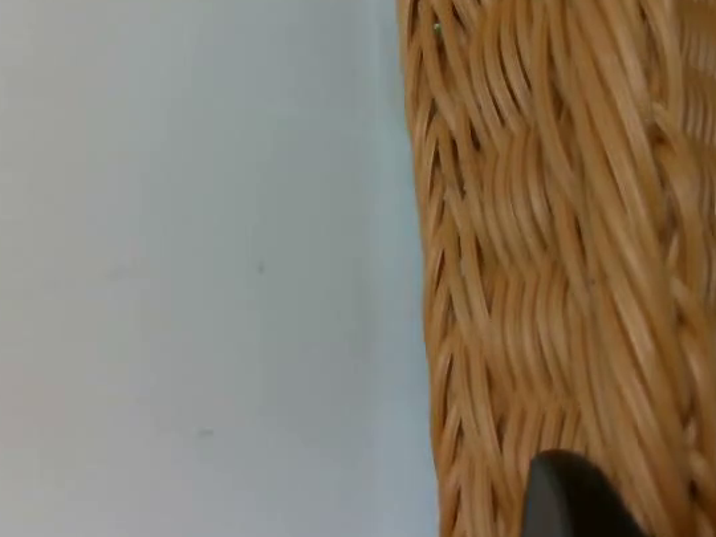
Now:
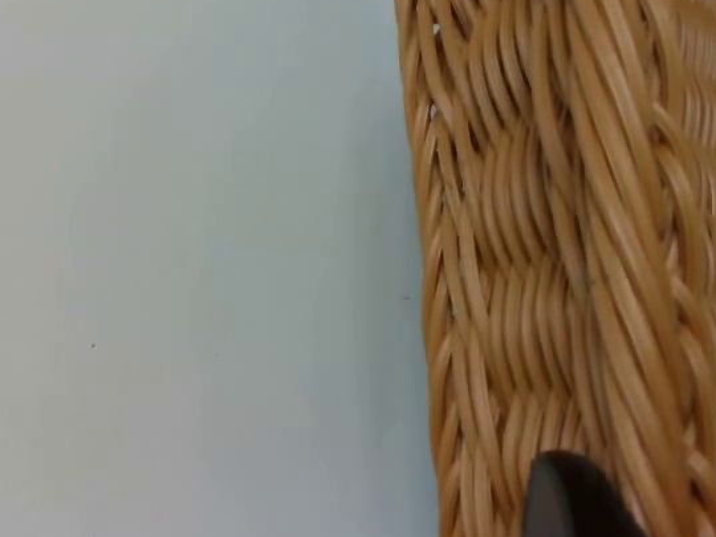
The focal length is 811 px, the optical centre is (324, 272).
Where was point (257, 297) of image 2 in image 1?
out of view
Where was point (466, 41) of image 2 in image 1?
moved
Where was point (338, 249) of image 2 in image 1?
[101, 383]
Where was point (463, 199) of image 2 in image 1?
moved
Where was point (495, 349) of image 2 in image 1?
moved
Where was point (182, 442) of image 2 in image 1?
out of view
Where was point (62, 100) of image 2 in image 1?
out of view
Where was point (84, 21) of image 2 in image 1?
out of view
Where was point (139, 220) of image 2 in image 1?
out of view
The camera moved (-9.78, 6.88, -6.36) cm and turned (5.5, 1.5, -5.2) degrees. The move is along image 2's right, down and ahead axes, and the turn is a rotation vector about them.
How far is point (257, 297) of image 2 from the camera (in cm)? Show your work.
Match in image 1: out of view, so can't triangulate
Depth by eye: about 31.6 cm
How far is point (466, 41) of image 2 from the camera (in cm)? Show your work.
Match in image 1: it moved, so can't triangulate
Depth by eye: about 17.0 cm
